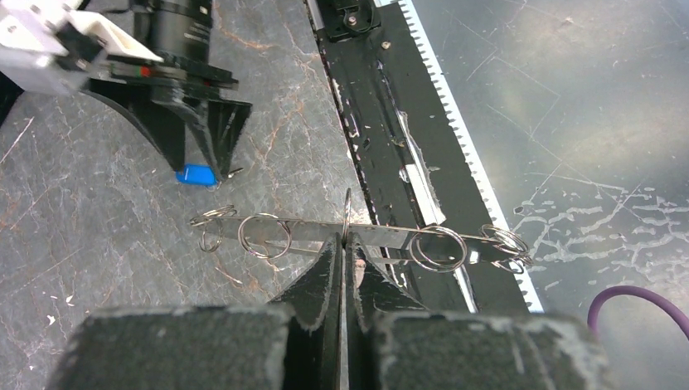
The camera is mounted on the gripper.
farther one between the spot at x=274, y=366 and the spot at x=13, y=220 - The spot at x=13, y=220.
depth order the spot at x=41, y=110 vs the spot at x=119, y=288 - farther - The spot at x=41, y=110.
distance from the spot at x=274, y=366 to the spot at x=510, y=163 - 40.0 cm.
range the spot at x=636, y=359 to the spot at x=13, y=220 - 66.1 cm.
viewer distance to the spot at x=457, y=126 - 40.2 cm.
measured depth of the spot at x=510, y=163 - 38.3 cm.
